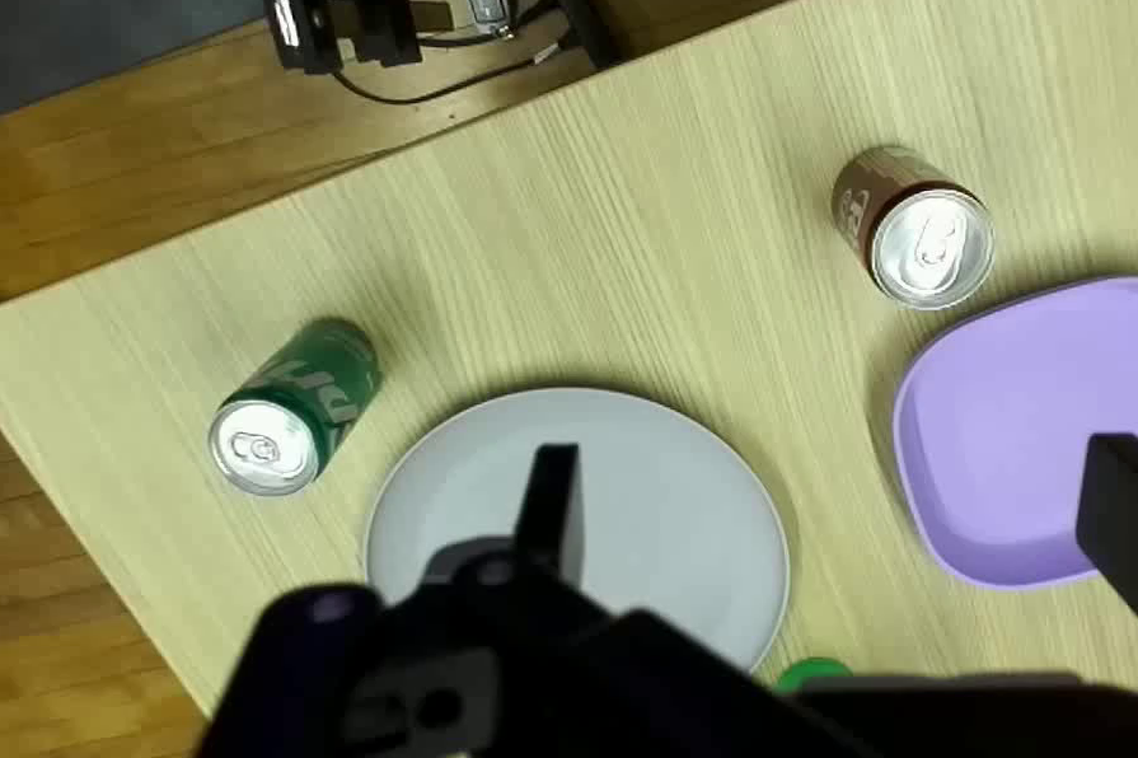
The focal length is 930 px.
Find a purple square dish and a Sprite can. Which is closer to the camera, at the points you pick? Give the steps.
Purple square dish: at (1092, 358), depth ≈ 53.2 cm
Sprite can: at (285, 421), depth ≈ 45.0 cm
Depths: 45.0 < 53.2
Closer: Sprite can
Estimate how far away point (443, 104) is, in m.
1.31
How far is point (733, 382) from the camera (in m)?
0.55
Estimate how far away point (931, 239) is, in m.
0.41
